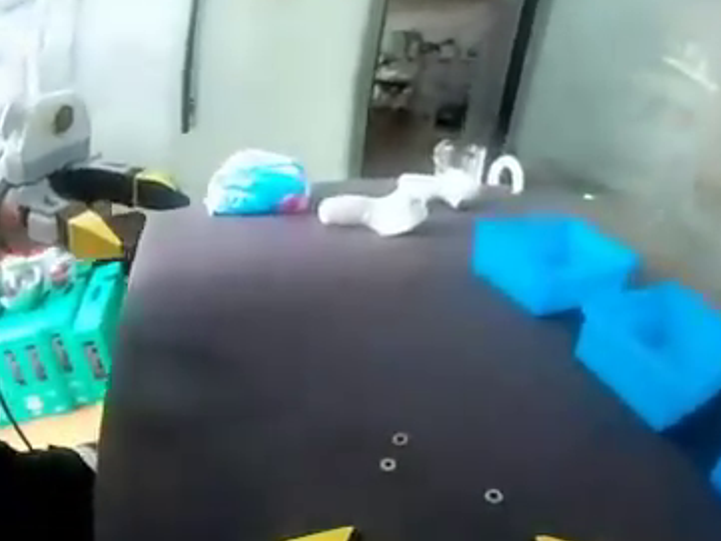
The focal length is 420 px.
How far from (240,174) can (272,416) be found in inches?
15.14

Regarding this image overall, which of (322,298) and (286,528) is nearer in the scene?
(286,528)

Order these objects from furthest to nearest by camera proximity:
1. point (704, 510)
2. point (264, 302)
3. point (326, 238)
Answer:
point (326, 238) > point (264, 302) > point (704, 510)

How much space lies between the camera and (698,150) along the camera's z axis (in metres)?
0.449

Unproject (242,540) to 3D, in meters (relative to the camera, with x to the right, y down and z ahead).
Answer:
(-0.068, 0.131, 0.178)

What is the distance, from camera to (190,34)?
1.359 m

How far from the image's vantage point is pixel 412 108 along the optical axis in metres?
1.588

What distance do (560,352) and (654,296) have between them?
0.402 feet

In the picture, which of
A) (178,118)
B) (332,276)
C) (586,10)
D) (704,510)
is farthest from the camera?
(178,118)

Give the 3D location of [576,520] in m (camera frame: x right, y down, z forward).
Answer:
(0.117, 0.139, 0.184)

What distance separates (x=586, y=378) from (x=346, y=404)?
0.193 m

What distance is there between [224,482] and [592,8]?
864 millimetres

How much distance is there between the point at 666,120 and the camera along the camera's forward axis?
495 mm

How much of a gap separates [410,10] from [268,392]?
1.574 meters

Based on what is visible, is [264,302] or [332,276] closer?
[264,302]

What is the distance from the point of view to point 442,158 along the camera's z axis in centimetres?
70.3

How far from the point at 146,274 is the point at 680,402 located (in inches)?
19.75

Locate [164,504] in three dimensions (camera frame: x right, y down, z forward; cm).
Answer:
(-11.7, 12.1, 19.2)

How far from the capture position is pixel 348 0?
1.445 metres

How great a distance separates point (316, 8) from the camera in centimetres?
143.9

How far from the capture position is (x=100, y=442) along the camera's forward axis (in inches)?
8.83

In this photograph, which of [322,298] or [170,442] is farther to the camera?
[322,298]

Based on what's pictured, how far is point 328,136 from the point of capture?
1707mm
